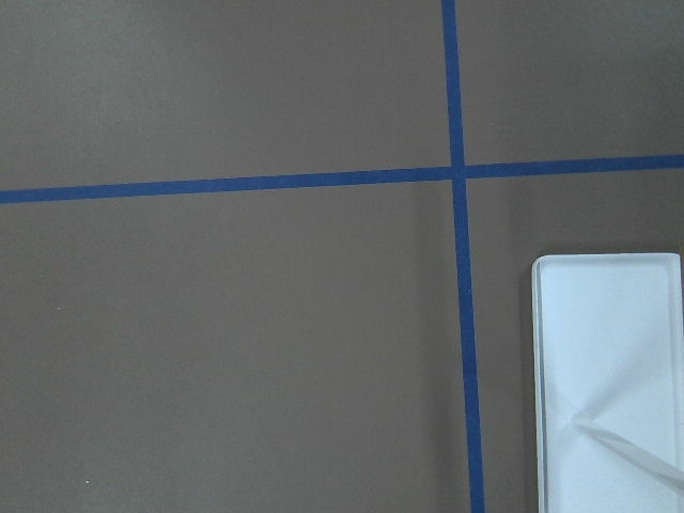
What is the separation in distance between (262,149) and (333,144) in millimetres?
55

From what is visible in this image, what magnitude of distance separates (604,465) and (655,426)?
46mm

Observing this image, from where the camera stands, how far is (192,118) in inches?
15.07

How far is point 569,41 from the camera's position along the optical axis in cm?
37.1

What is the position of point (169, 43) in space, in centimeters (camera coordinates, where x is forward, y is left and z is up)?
(38.7, 13.5, 16.8)

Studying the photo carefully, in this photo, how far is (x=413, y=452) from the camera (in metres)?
0.362

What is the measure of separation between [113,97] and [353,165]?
19.5cm

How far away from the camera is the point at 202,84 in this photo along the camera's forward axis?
0.384 m

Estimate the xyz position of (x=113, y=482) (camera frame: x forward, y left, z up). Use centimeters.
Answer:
(37.2, 17.2, -16.8)

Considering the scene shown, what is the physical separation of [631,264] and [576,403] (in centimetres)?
10.7

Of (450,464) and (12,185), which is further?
(12,185)

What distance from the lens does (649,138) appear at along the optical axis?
36.4 cm

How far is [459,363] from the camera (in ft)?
1.192

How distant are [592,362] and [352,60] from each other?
11.21 inches

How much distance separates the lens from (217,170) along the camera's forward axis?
14.95 inches

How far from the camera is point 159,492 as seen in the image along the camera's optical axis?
1.214 ft

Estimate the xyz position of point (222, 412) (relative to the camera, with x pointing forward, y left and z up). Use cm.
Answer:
(37.1, 8.9, -11.4)

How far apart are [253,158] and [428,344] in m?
0.191

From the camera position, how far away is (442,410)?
0.362 meters
